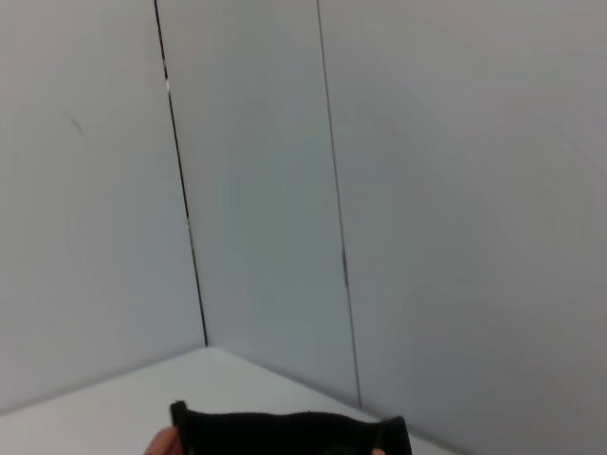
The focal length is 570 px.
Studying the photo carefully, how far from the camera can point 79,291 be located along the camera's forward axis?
918 mm

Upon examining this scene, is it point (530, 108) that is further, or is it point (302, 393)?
point (302, 393)

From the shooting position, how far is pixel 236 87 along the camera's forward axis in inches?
33.01

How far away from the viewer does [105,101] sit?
92.4cm

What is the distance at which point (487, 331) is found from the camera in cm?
58.1

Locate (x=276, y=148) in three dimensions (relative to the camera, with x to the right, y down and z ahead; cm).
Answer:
(-4.6, -11.2, 79.3)

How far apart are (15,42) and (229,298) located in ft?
1.654

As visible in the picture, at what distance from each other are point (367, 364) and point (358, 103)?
329 millimetres

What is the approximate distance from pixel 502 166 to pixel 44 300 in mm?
704

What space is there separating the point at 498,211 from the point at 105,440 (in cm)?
56.1

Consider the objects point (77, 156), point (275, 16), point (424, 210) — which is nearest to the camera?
point (424, 210)

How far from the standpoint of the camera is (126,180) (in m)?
0.952

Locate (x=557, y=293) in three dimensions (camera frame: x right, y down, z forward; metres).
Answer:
(0.220, 0.057, 0.514)

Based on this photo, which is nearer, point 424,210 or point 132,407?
point 424,210

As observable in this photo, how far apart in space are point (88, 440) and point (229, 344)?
0.307 metres

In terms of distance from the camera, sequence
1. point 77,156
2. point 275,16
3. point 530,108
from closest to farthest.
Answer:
point 530,108
point 275,16
point 77,156

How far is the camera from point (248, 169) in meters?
0.856

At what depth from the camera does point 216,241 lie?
3.197ft

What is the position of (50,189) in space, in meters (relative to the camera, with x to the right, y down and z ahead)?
(-0.394, -0.061, 0.882)

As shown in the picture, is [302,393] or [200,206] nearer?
[302,393]

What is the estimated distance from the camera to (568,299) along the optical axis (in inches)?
19.97

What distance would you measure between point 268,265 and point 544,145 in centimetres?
47.3

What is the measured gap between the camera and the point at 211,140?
0.924m
